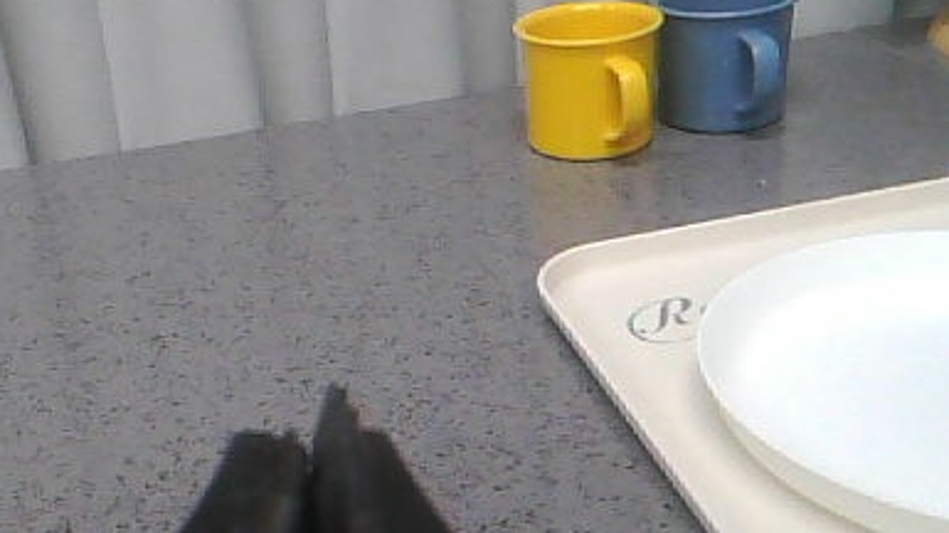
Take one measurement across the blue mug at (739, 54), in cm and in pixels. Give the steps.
Physical size ≈ 6.3 cm
Edge pixels: (661, 54), (787, 54)
Size in the image = 787 - 661 = 126 px
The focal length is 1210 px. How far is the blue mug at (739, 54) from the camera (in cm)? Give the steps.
Distance = focal length × physical size / size in the image = 1210 × 6.3 / 126 = 60.5 cm
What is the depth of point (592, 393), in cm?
44.3
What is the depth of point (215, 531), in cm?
9.8
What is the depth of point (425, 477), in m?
0.408
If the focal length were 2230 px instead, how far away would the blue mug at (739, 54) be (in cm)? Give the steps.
Distance = focal length × physical size / size in the image = 2230 × 6.3 / 126 = 111.5 cm
